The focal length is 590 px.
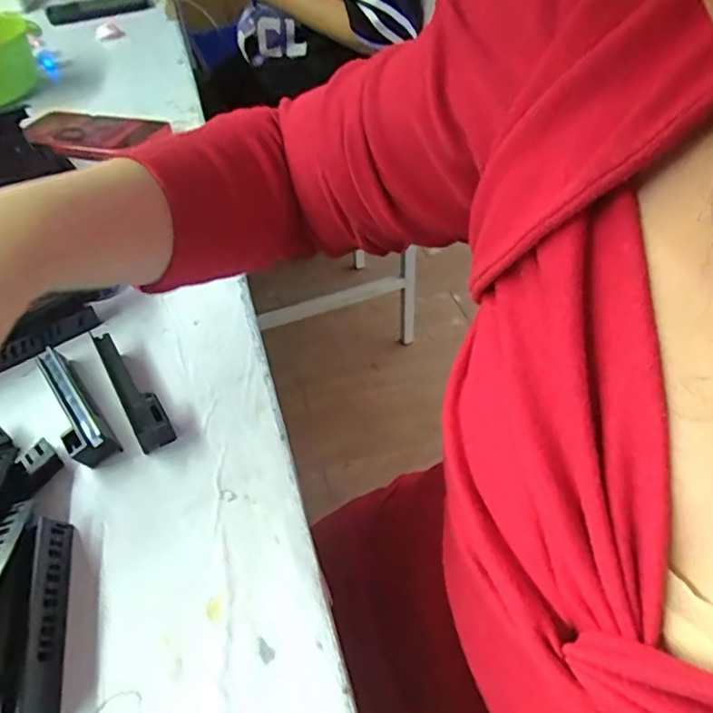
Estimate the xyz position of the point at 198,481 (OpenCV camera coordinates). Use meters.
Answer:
(-0.089, 0.070, 0.330)

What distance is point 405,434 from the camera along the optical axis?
49.90 inches

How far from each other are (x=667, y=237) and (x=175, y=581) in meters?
0.26

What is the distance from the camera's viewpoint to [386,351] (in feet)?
4.64

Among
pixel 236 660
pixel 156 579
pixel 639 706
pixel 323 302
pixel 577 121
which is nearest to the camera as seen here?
pixel 639 706

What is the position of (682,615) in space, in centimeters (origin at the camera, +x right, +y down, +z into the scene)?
(10.7, 8.5, 19.2)

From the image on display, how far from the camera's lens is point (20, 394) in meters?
0.38

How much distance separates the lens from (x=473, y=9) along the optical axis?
254 mm

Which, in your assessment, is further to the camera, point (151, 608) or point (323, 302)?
point (323, 302)

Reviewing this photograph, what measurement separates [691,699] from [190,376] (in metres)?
0.31

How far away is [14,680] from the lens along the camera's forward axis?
245mm

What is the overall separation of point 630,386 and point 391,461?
106.6 centimetres

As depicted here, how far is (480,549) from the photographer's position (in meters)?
0.24

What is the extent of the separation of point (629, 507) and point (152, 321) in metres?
0.34

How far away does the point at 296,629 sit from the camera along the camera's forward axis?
27.1cm

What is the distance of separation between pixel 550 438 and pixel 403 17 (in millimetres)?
830

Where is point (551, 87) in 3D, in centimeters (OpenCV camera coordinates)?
(7.1, -9.8, 21.4)

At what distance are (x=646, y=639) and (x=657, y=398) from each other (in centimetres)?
8.1

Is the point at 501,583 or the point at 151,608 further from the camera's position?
the point at 151,608

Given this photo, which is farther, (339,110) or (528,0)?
(339,110)

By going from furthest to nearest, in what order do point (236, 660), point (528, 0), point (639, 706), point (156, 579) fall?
point (156, 579)
point (236, 660)
point (528, 0)
point (639, 706)

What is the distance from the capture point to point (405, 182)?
318mm

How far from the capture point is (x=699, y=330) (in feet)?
0.58
